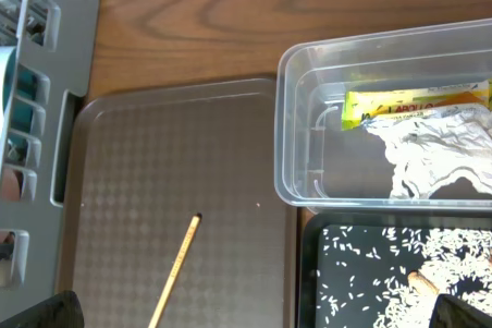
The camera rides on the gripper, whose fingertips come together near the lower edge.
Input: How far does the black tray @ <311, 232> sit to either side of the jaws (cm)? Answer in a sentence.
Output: To line the gripper up with the black tray @ <311, 232>, it needs to move 5.9 centimetres to the right.
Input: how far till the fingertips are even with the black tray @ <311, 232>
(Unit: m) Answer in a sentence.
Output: The along-axis distance from the fingertips to the black tray @ <311, 232> works out to 0.237 metres.
